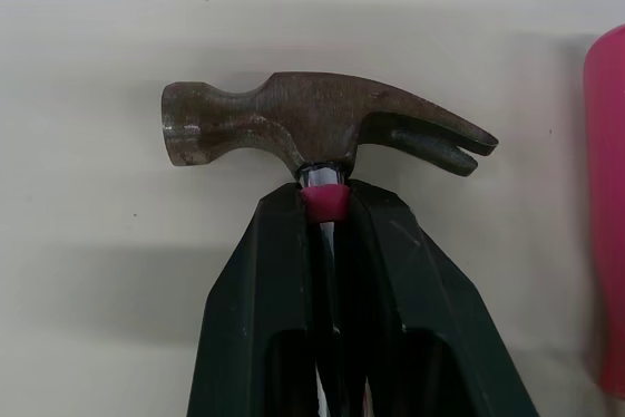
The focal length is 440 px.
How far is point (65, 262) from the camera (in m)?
0.103
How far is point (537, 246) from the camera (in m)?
0.105
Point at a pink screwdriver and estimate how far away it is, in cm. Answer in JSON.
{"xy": [612, 59], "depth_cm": 10.7}
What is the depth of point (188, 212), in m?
0.109
